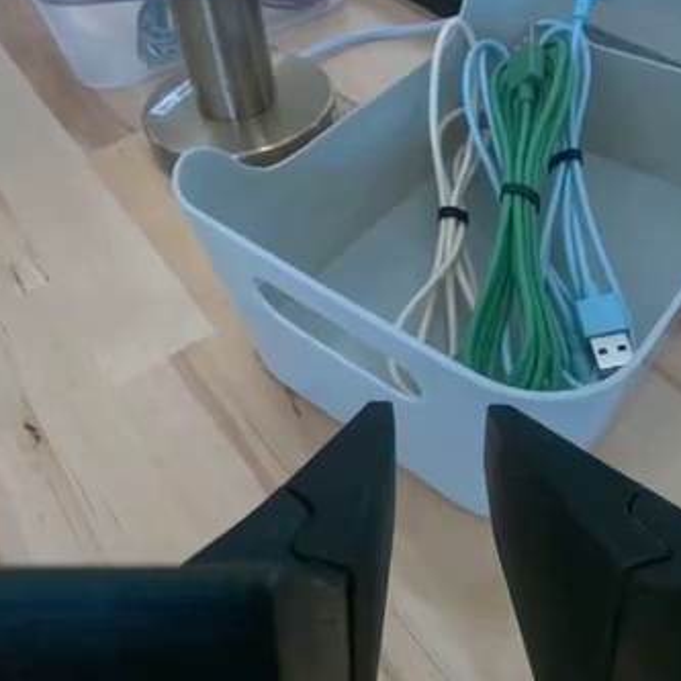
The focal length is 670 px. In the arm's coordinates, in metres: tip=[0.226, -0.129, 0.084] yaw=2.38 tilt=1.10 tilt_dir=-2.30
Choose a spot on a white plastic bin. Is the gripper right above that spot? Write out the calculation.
White plastic bin: at (397, 303)
Going straight down, the gripper lands at: (437, 630)
Offset right in the image: about -0.008 m
Offset up in the image: about 0.119 m
Image right, in the arm's axes = (cos(yaw), sin(yaw)) = (cos(2.38), sin(2.38)) = (-0.724, 0.690)
Image up, in the arm's axes = (-sin(yaw), cos(yaw)) = (-0.690, -0.724)
Move = offset right * image right + offset up * image up = -0.008 * (-0.724, 0.690) + 0.119 * (-0.690, -0.724) = (-0.076, -0.092) m
Target = tip + move = (0.226, -0.129) + (-0.076, -0.092) = (0.150, -0.221) m
Length of the move = sqrt((-0.076)^2 + (-0.092)^2) = 0.119 m
Lined up (within 0.02 m)? 0.119 >= 0.02, so no
